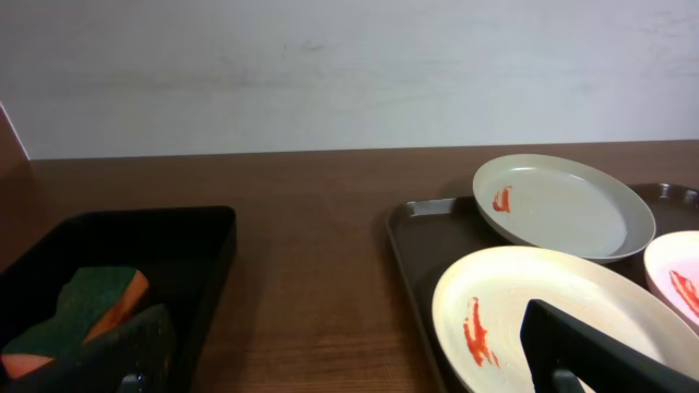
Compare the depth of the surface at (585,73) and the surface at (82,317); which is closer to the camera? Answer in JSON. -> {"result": "surface at (82,317)"}
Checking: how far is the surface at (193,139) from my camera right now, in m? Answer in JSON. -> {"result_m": 0.594}
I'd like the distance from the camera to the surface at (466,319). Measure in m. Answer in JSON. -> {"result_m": 0.294}
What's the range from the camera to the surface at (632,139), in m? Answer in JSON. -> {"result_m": 0.628}
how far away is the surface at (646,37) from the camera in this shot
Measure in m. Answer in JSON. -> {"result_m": 0.539}
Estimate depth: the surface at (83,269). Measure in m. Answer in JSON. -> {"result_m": 0.314}
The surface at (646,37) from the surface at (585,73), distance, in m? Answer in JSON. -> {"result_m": 0.093}
